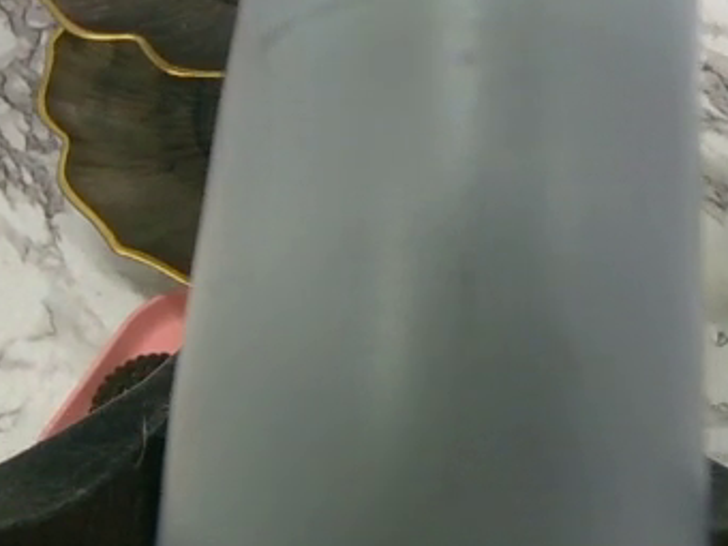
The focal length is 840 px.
For the surface at x=345, y=120 and the surface at x=142, y=37, which is farther from the camera?
A. the surface at x=345, y=120
B. the surface at x=142, y=37
B
Camera-to-surface at x=463, y=279 range?
A. 26 cm
B. 8 cm
C. 48 cm
D. 14 cm
B
Checking: how far is the surface at x=673, y=356 from my camera right now?
A. 4 cm
B. 8 cm
C. 17 cm
D. 35 cm
B
I want to know how far the surface at x=275, y=198 is from the surface at x=673, y=356.
A. 11 cm
B. 18 cm
C. 4 cm
D. 7 cm
C
Depth to the surface at x=275, y=198, please.
A. 18 cm
B. 9 cm
C. 79 cm
D. 38 cm
B
